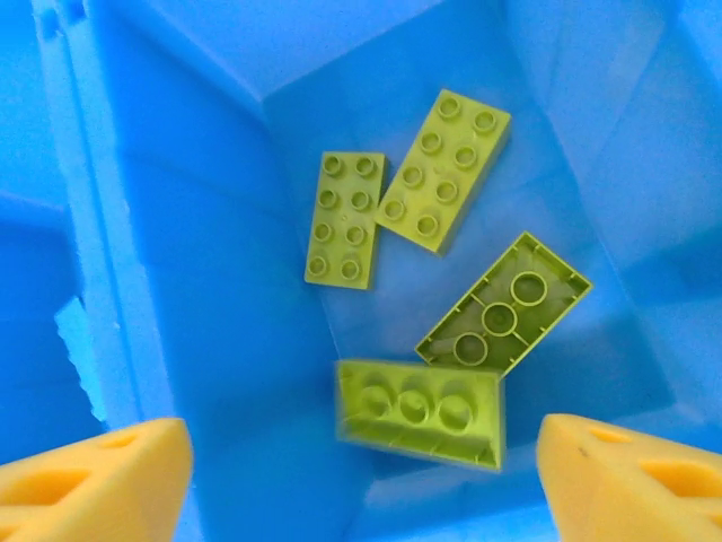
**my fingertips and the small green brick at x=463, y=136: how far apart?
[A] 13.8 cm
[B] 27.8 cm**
[A]

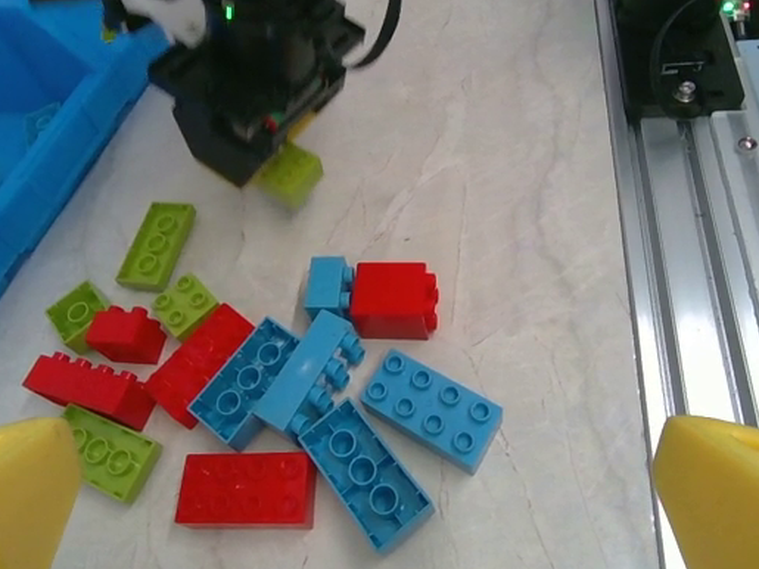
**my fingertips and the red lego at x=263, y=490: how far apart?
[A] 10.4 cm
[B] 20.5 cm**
[B]

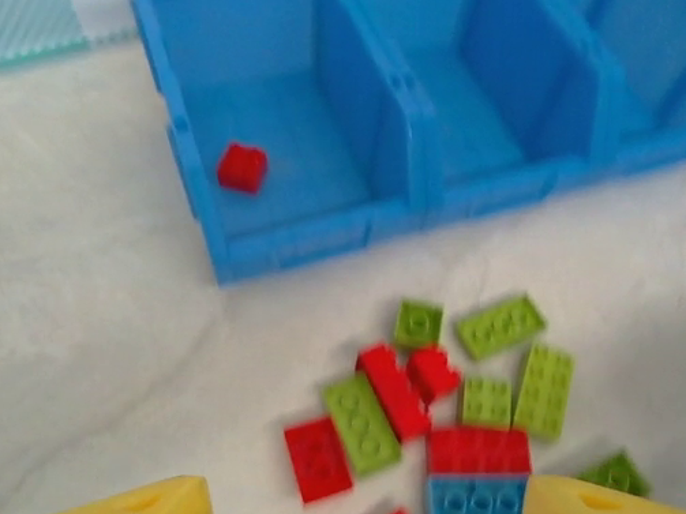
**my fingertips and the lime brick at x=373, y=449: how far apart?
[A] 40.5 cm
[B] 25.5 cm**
[B]

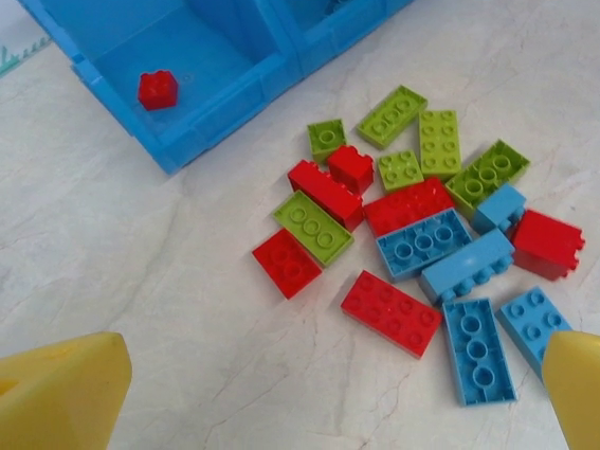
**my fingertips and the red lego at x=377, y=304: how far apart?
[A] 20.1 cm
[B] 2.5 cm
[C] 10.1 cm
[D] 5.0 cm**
[A]

